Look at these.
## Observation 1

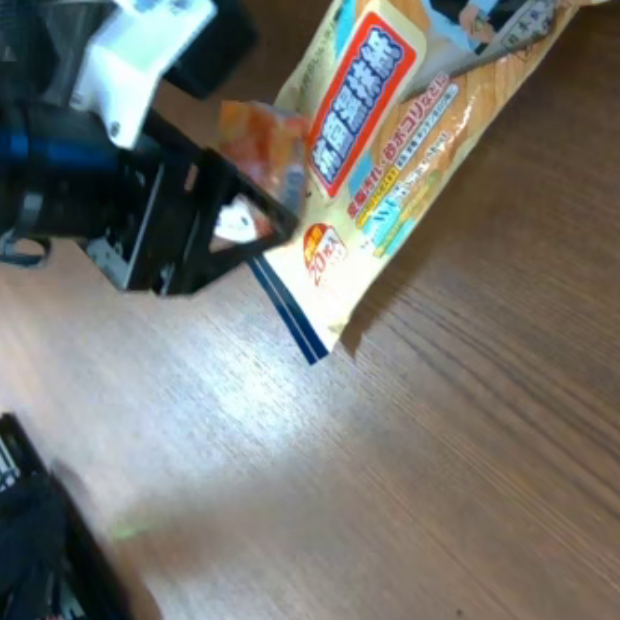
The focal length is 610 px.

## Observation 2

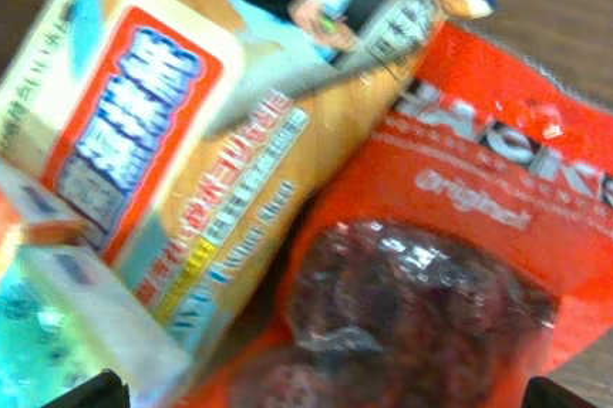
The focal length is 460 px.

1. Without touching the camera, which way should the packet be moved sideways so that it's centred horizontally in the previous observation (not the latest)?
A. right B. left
B. left
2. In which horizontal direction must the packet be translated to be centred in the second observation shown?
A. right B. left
B. left
